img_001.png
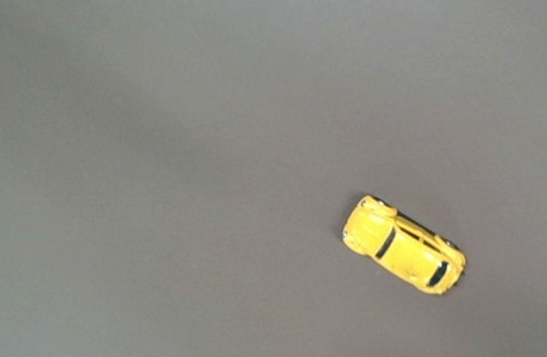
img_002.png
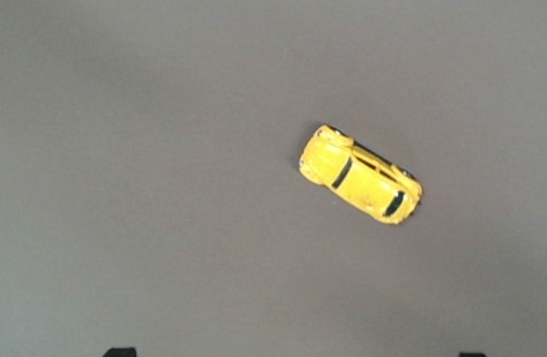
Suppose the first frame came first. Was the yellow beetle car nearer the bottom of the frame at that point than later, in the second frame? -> yes
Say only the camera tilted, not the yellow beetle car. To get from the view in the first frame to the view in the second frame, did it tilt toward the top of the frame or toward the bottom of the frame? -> toward the bottom of the frame
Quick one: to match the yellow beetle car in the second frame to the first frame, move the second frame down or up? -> down
